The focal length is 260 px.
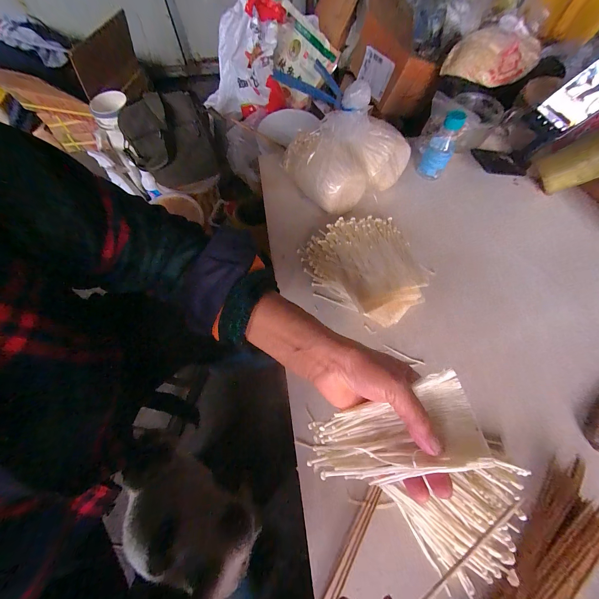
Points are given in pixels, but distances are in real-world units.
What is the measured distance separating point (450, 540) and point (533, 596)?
74 mm

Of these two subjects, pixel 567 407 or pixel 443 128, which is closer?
pixel 567 407

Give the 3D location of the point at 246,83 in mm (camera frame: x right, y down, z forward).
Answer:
(-154, -624, 741)

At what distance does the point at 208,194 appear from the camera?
825mm

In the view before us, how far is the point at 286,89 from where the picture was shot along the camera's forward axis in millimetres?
723

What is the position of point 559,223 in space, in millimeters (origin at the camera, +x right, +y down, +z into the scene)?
(436, -128, 430)

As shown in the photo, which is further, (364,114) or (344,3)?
(344,3)

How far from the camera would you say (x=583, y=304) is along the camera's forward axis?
37.7 cm

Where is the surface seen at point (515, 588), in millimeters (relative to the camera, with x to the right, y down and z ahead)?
(201, 269, 239)

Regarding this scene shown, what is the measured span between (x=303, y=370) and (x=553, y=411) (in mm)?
327

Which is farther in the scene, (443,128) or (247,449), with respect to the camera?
(247,449)

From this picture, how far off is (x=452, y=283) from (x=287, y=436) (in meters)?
0.535

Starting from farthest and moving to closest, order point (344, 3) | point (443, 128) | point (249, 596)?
point (344, 3)
point (249, 596)
point (443, 128)

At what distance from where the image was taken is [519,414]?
1.047 ft

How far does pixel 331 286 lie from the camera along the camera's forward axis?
0.389 meters

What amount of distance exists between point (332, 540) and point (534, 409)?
288mm

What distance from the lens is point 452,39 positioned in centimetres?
53.4

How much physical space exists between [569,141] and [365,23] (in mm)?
563

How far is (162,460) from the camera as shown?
485 millimetres

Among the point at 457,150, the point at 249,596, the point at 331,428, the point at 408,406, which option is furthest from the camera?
the point at 249,596

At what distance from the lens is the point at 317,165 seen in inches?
15.70

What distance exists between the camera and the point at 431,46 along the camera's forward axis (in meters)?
0.549

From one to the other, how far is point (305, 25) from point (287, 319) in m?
0.872
